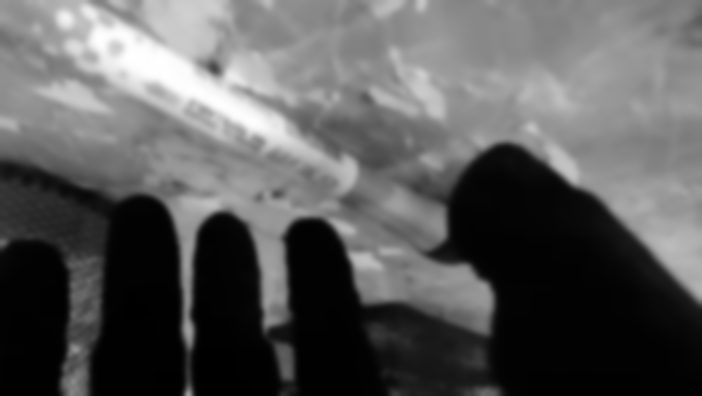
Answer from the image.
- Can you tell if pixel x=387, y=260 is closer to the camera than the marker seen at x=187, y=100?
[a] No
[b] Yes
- [a] No
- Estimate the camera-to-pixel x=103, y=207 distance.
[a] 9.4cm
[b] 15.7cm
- [b] 15.7cm
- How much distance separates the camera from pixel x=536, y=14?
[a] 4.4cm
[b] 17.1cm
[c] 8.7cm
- [c] 8.7cm
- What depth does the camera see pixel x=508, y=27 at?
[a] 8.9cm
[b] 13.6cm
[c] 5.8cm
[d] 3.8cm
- [a] 8.9cm
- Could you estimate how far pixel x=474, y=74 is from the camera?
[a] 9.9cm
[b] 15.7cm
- [a] 9.9cm
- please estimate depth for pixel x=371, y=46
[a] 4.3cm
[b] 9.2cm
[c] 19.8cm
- [b] 9.2cm
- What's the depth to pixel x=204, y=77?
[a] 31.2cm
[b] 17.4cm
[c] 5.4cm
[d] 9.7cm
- [d] 9.7cm
